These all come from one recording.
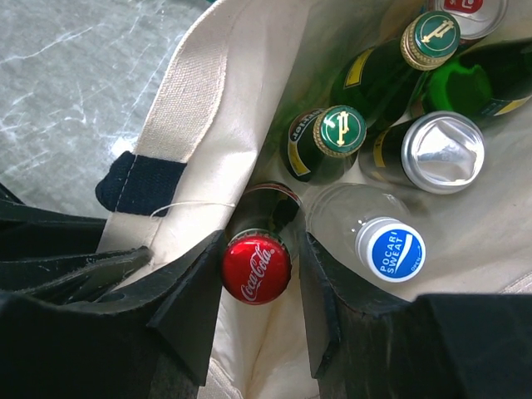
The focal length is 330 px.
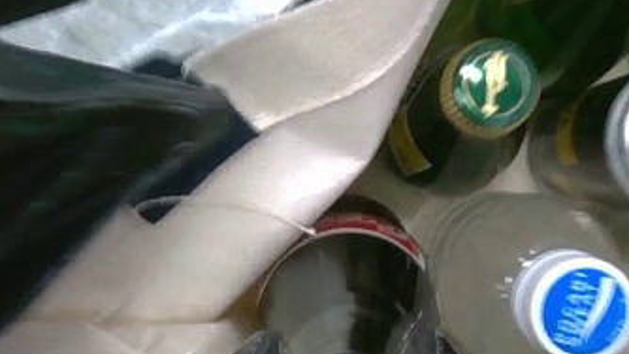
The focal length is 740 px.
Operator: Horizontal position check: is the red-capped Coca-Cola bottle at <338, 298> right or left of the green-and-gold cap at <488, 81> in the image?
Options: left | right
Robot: left
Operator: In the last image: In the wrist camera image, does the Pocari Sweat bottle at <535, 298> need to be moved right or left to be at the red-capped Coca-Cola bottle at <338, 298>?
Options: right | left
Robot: left
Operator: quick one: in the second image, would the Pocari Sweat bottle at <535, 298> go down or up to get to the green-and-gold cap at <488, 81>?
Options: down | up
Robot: up
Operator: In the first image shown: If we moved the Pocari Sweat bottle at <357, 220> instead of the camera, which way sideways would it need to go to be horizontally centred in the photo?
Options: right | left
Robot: left
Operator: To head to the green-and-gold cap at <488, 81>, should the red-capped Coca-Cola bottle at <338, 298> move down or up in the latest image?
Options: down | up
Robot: up
